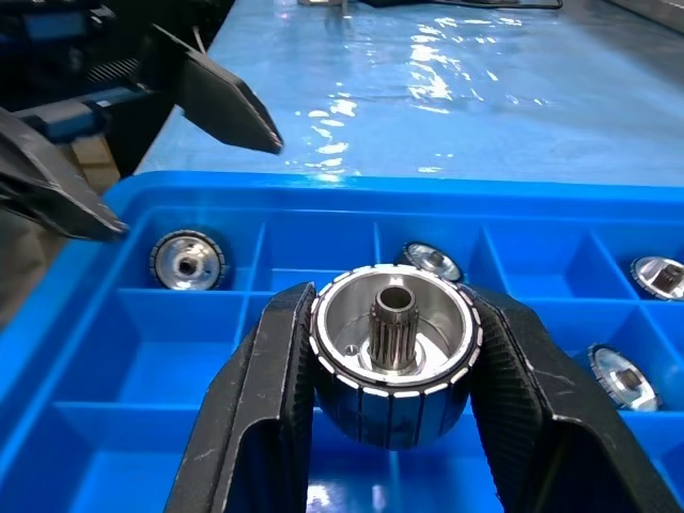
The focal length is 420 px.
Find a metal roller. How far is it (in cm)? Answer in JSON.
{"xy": [393, 357], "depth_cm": 7.9}
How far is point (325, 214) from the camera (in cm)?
18.8
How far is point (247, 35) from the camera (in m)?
0.562
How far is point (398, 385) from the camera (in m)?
0.073
